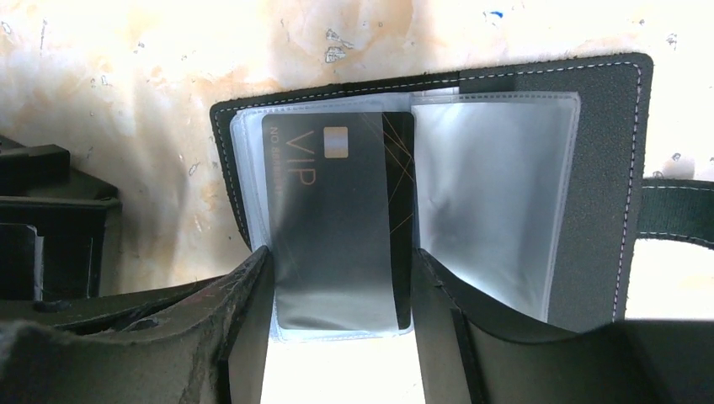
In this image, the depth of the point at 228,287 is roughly 0.10 meters.
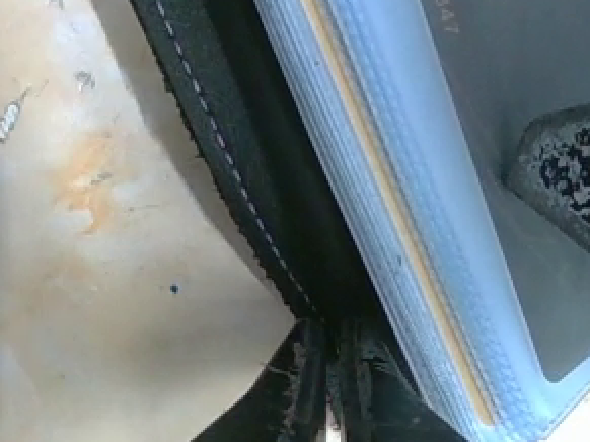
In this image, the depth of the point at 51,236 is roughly 0.14 meters.
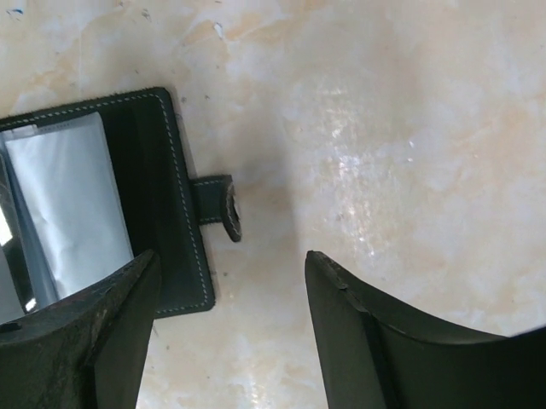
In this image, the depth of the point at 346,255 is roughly 0.18 meters.
